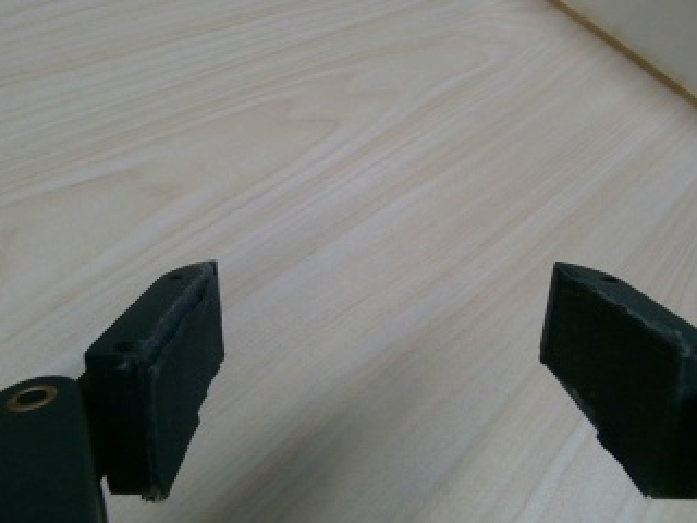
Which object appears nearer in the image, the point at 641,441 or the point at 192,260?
the point at 641,441

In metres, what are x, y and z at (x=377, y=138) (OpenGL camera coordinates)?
(0.013, 0.056, -0.216)

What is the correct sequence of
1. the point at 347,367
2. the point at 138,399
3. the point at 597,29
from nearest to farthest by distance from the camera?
the point at 138,399, the point at 347,367, the point at 597,29

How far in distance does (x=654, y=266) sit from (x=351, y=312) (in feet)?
0.46

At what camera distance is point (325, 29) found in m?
0.25

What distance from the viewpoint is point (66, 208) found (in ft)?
0.54

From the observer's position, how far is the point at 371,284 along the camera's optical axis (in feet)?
0.57

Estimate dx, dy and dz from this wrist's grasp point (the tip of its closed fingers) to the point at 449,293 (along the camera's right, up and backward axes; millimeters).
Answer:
(30, -4, -65)

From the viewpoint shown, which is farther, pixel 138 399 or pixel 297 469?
pixel 297 469

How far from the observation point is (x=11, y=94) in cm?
18.6

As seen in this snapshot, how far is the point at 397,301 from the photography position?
0.564 feet

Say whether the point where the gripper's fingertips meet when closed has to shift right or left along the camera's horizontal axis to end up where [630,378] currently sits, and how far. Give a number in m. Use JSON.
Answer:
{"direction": "right", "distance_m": 0.038}

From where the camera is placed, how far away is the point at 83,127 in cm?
18.5

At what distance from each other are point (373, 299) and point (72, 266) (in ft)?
0.33

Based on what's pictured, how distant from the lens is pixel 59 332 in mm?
141

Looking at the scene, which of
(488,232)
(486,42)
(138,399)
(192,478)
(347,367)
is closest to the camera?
(138,399)

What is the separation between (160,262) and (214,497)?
0.254 ft

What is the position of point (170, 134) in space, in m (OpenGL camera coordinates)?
(-0.073, 0.052, -0.192)

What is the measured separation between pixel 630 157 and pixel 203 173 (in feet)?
0.71

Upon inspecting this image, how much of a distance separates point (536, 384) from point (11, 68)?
0.791 feet

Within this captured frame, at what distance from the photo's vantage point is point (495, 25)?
29.3cm

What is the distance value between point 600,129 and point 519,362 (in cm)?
15.8

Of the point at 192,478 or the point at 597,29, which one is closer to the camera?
the point at 192,478

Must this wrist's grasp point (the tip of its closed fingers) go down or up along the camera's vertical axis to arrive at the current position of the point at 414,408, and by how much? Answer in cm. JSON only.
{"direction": "down", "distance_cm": 4.0}

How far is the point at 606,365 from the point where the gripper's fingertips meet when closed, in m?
0.05

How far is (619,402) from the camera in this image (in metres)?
0.08

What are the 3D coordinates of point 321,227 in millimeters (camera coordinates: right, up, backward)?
(-11, 13, -182)
